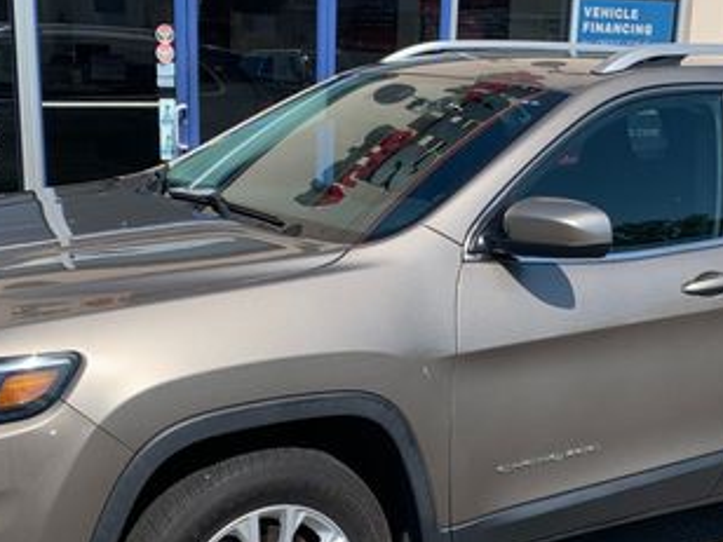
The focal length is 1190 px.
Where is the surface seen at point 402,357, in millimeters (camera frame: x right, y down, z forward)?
(106, 225, 3076)

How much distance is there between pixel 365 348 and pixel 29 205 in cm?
149

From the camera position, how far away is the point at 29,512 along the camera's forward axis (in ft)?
8.69

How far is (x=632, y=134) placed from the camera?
3.66m

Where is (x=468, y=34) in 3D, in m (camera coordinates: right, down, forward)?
(0.88, -1.93, 9.93)

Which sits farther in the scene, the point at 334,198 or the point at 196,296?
the point at 334,198

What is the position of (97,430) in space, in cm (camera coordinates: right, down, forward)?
(-59, 36, 267)

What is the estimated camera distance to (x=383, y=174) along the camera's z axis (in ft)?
11.6

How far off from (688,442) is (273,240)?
146 centimetres

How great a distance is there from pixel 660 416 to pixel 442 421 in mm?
825

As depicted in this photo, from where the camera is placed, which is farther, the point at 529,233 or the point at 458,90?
the point at 458,90

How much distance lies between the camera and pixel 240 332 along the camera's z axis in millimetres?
2863

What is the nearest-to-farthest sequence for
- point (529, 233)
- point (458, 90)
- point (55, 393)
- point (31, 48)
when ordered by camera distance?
point (55, 393) < point (529, 233) < point (458, 90) < point (31, 48)

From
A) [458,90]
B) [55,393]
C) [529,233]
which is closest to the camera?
[55,393]

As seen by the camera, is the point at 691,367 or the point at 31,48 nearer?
the point at 691,367

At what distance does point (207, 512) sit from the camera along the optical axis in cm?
285

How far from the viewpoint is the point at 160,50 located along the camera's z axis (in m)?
8.37

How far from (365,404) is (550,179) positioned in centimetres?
91

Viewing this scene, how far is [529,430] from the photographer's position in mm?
3331

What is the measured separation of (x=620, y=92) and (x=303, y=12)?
5.71 m

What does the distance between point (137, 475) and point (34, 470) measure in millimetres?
233

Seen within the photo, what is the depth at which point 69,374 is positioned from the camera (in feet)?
8.80

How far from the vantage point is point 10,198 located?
416 cm
